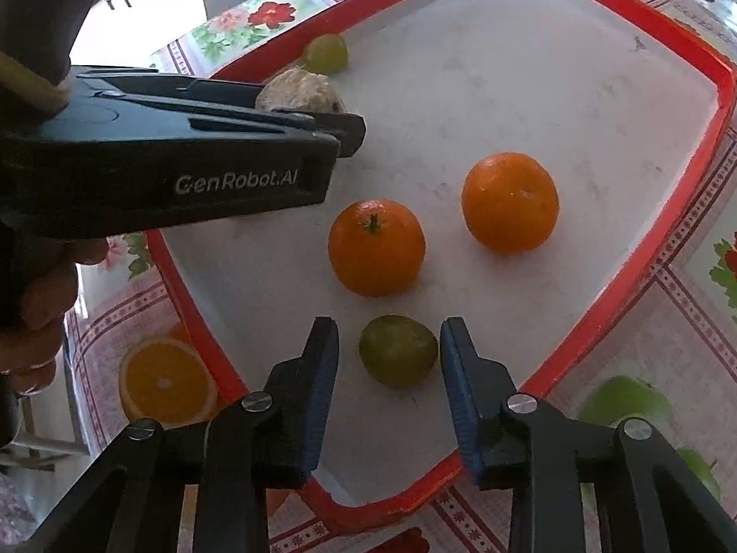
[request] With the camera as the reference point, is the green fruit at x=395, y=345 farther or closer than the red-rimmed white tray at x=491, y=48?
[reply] Closer
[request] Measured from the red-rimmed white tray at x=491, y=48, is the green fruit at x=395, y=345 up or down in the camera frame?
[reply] Down
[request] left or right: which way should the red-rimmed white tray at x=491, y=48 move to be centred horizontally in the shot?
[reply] Left
